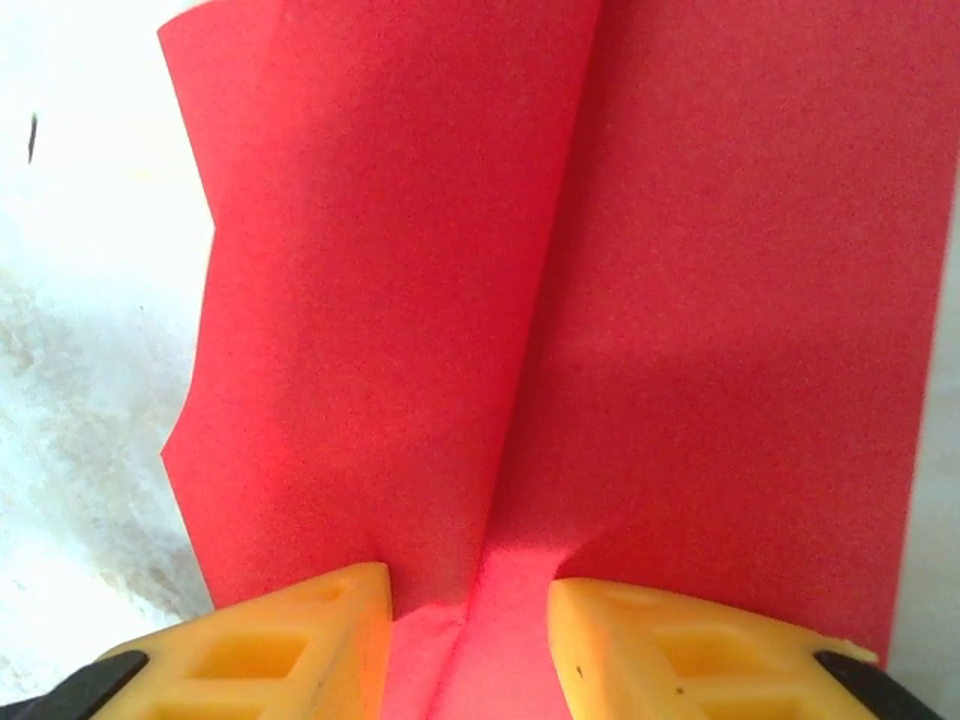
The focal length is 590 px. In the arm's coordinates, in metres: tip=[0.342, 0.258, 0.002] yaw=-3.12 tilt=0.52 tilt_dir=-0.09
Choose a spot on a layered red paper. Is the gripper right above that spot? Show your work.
Layered red paper: pixel (575, 278)
Going straight down, the gripper lands at: (484, 589)
Offset right in the image ≈ 0.012 m
Offset up in the image ≈ 0.052 m
Image right, in the arm's axes = (cos(yaw), sin(yaw)) = (cos(-3.12), sin(-3.12)) = (-1.000, -0.022)
Image up, in the arm's axes = (-sin(yaw), cos(yaw)) = (0.022, -1.000)
Move = offset right × image right + offset up × image up = 0.012 × (-1.000, -0.022) + 0.052 × (0.022, -1.000) = (-0.011, -0.052) m
Goal = tip + move = (0.342, 0.258) + (-0.011, -0.052) = (0.331, 0.206) m
Distance to move = √((-0.011)² + (-0.052)²) = 0.053 m
Lined up (within 0.02 m)? 0.053 ≥ 0.02, so no
